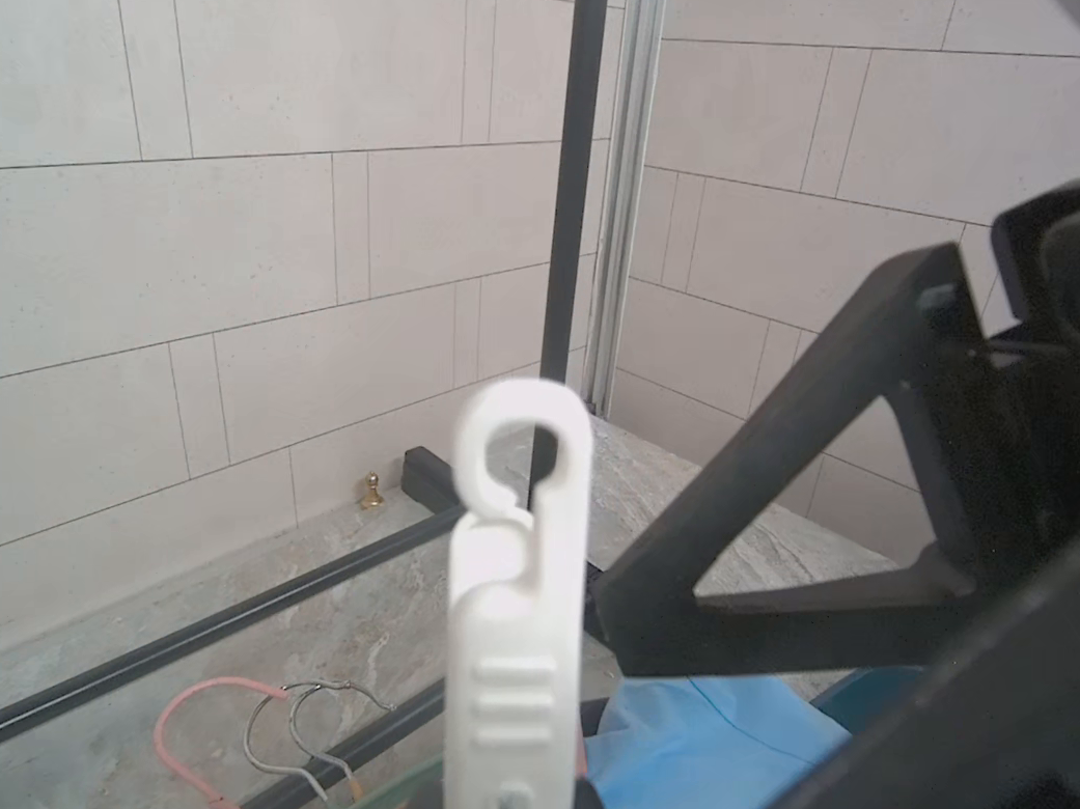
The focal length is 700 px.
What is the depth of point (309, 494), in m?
0.692
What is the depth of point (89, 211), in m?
0.485
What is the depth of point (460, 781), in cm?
6.9
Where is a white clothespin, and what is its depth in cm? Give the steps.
Location: (529, 744)
Edges: (446, 685), (577, 691)
Apparent size = √((577 − 446)² + (691 − 685)²) = 131 px
Actual size ≈ 1.3 cm
Distance from the camera = focal length × actual size / apparent size = 700 × 1.3 / 131 = 6.9 cm
